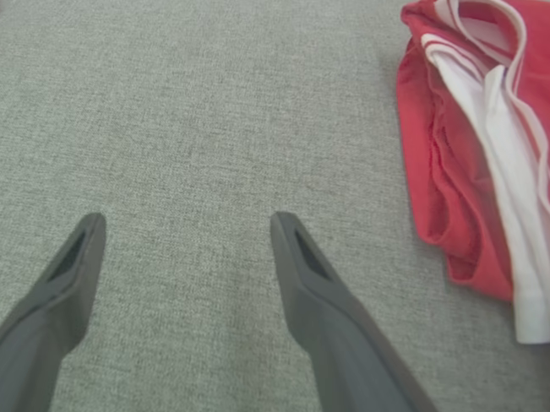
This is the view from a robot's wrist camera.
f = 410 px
Which one's further back, the spot at (315, 311) or the spot at (246, 18)?
=> the spot at (246, 18)
What is the direct line distance between the spot at (129, 368) and the spot at (57, 215)?
=> about 6.6 cm
When you look at this photo, can you tell me which of the two, the spot at (57, 215) or the spot at (453, 62), is positioned farther away from the camera that took it?
=> the spot at (453, 62)
What is the Euclidean distance between the spot at (246, 18) and the spot at (453, 62)?
=> about 12.5 cm
